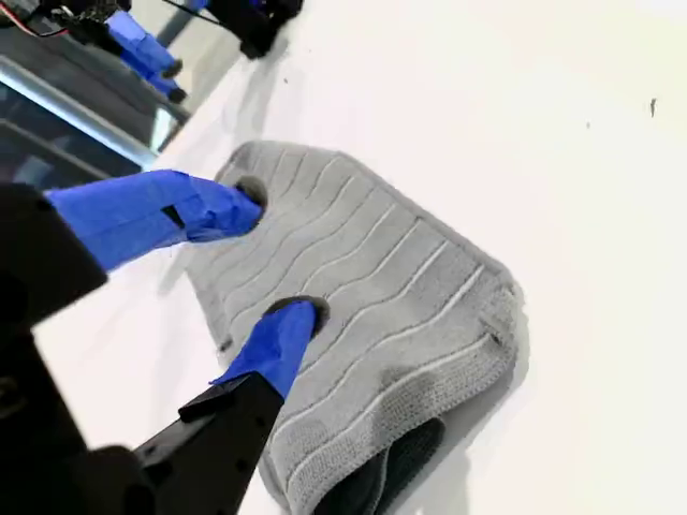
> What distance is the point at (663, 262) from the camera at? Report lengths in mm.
The point at (663, 262) sits about 149 millimeters away.
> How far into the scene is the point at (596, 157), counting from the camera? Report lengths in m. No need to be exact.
About 0.18 meters from the camera.
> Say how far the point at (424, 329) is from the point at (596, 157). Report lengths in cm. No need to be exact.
Somewhere around 9 centimeters.
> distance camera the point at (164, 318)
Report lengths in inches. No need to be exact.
Roughly 13 inches from the viewpoint.
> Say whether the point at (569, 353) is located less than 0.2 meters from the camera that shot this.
yes
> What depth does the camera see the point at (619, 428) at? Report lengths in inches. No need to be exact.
It's roughly 5 inches from the lens.
